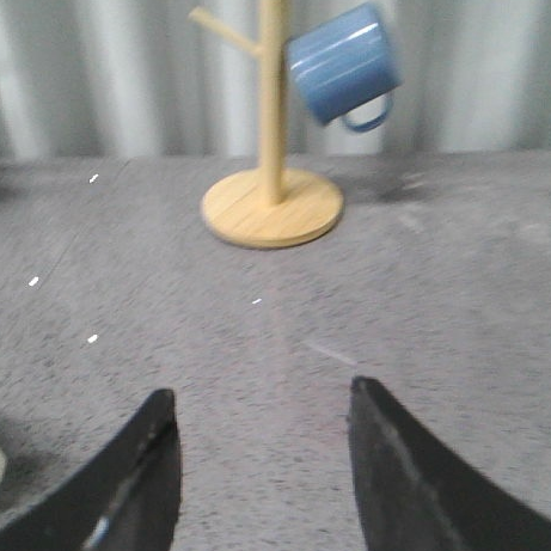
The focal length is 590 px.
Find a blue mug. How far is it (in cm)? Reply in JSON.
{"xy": [342, 62], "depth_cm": 42.1}
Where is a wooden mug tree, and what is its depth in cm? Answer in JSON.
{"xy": [270, 206], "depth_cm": 52.7}
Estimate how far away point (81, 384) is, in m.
0.375
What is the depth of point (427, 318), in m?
0.411
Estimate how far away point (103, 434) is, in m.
0.342
